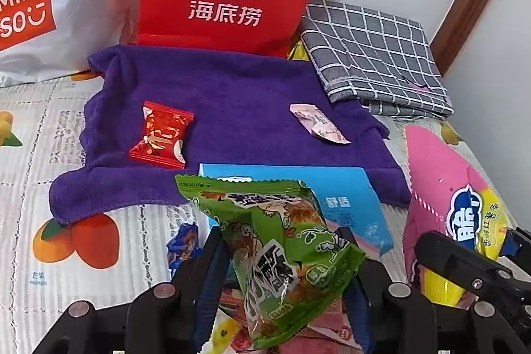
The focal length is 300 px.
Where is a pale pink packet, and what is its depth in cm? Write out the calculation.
Location: (310, 117)
Edges: (298, 103), (336, 143)
Apparent span = sqrt((336 - 298)^2 + (143 - 103)^2) = 55 px
Real span ≈ 7.3 cm
Distance from the camera = focal length * real span / apparent span = 300 * 7.3 / 55 = 39.8 cm
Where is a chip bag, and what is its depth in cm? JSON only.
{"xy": [452, 201], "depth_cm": 13.2}
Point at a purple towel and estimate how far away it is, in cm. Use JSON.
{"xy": [238, 97], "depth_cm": 37.8}
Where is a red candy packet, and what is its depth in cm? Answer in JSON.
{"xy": [164, 128], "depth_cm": 27.4}
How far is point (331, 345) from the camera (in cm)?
16.1
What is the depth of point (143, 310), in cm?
6.7
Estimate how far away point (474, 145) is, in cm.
63.7
